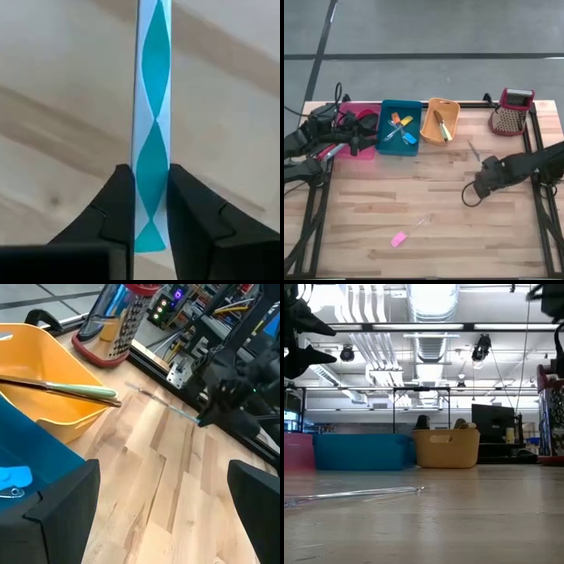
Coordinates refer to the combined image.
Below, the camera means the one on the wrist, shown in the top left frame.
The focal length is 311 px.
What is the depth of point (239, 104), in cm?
16.2
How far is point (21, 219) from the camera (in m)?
0.17
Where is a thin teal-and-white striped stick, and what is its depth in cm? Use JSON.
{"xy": [153, 73], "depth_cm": 9.2}
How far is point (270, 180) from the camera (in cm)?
17.1
